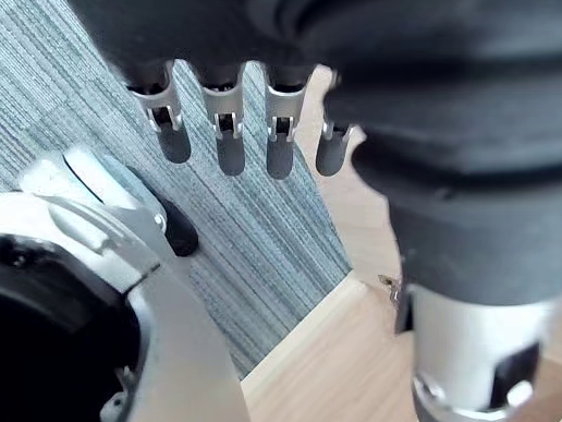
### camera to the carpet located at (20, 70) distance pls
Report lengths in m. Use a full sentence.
The range from the camera to the carpet located at (20, 70) is 0.483 m.

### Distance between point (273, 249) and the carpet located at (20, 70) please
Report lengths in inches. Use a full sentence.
Measured point to point, point (273, 249) and the carpet located at (20, 70) are 19.2 in apart.

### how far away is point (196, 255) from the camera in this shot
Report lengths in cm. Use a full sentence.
The camera sees point (196, 255) at a depth of 58.9 cm.

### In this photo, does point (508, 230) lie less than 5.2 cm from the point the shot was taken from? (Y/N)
Y

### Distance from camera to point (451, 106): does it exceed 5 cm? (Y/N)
N

